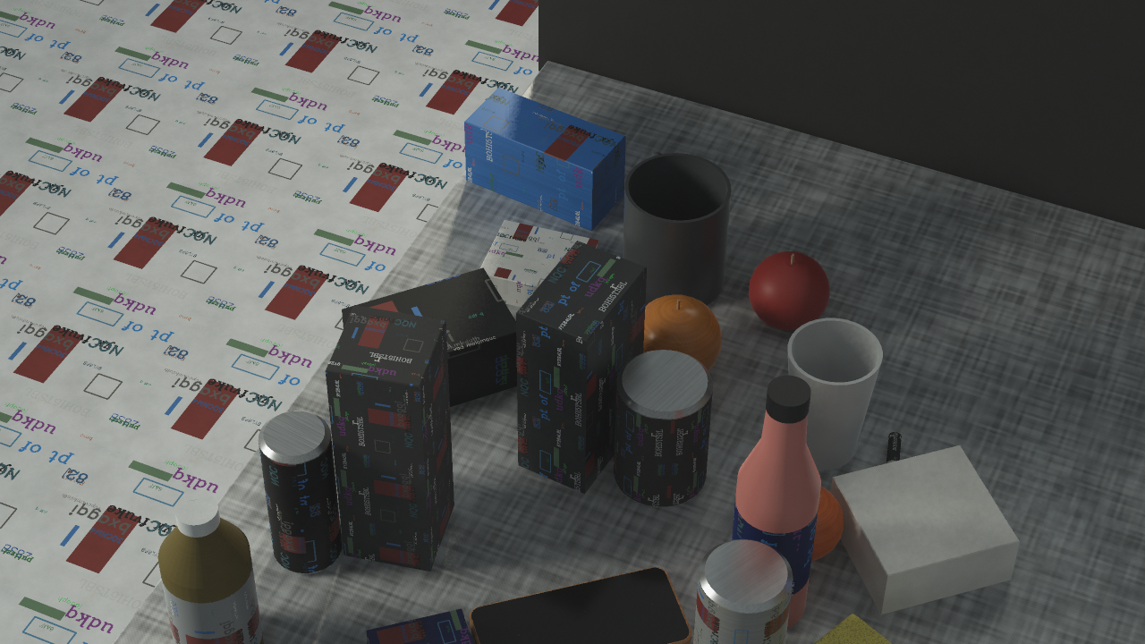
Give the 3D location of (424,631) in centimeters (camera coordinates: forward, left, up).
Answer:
(162.1, 10.9, -22.7)

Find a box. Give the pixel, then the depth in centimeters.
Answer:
[923, 529], 167.0 centimeters

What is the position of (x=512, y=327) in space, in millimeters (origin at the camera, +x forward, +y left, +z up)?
(1798, 49, -5)

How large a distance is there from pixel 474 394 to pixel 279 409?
4.115ft

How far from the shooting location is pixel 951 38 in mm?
1942

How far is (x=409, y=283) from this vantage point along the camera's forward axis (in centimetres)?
192.7

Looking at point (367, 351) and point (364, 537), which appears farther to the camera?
point (364, 537)

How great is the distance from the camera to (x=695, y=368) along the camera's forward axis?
1702mm

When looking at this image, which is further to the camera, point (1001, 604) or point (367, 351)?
point (1001, 604)

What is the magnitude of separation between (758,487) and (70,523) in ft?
5.078

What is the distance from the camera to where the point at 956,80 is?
1969mm

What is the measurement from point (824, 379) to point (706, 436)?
12.6cm

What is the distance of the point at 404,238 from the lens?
3.285m

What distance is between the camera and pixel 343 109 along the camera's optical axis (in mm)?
3501

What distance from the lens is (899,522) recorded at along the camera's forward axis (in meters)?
1.674

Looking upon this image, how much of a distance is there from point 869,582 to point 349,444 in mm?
409

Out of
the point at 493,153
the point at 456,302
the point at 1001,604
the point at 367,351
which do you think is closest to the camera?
the point at 367,351

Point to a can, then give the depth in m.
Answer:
(301, 491), 1.623 m

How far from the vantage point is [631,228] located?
186.6 cm
